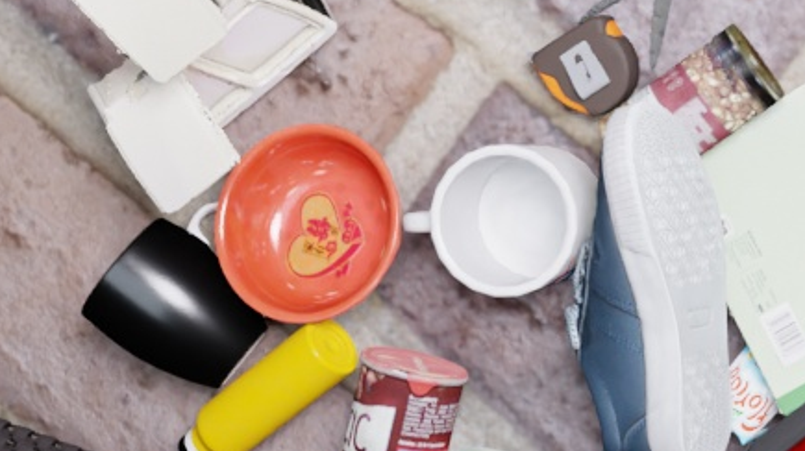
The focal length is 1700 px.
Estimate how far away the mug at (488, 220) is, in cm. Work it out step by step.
Opposite edges: (403, 217), (593, 217)
True size ~ 11.9 cm
Apparent size = 593 - 403 = 190 px
Depth = focal length * true size / apparent size = 1700 * 11.9 / 190 = 106.5 cm
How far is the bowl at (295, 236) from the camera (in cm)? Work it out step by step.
Opposite edges: (307, 124), (307, 324)
True size ~ 13.1 cm
Apparent size = 324 - 124 = 200 px
Depth = focal length * true size / apparent size = 1700 * 13.1 / 200 = 111.3 cm
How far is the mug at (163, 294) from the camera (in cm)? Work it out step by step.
Opposite edges: (114, 259), (245, 357)
True size ~ 10.8 cm
Apparent size = sqrt((245 - 114)**2 + (357 - 259)**2) = 164 px
Depth = focal length * true size / apparent size = 1700 * 10.8 / 164 = 112.0 cm
